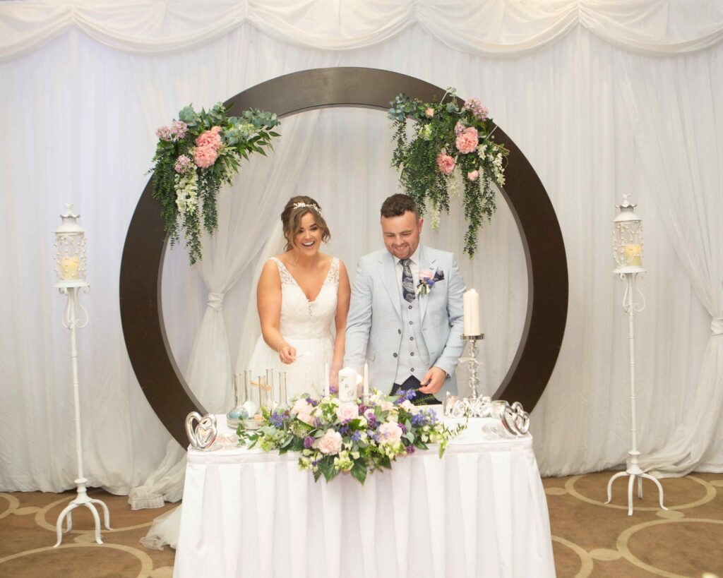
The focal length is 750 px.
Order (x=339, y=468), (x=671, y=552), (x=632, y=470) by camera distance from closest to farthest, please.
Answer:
(x=339, y=468) → (x=671, y=552) → (x=632, y=470)

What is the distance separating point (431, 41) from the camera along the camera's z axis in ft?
14.8

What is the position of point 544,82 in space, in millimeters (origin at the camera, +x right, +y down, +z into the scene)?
(1110, -1258, 4562)

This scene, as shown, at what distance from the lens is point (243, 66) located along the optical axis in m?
4.43

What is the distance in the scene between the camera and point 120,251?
450 cm

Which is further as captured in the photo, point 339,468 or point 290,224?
point 290,224

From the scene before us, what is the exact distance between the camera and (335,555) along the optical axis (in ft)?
8.27

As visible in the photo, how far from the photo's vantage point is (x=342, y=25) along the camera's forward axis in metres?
4.41

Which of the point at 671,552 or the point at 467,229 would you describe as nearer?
the point at 671,552

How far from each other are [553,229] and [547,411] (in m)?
1.20

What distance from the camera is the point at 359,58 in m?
4.47

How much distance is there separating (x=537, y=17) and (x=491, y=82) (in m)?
0.46

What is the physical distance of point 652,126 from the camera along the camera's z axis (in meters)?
4.59

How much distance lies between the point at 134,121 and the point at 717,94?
3555 mm

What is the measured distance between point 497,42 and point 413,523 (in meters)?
3.04

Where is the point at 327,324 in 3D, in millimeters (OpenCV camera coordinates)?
(-182, 191, 3982)

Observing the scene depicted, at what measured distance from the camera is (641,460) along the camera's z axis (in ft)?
15.3

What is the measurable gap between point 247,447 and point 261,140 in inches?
74.7

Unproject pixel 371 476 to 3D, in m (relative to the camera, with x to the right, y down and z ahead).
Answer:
(0.03, 0.64, 2.54)

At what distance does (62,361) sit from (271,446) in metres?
2.55

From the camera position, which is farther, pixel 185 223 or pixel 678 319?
pixel 678 319

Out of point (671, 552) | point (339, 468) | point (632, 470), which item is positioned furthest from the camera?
point (632, 470)

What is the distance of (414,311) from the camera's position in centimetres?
354
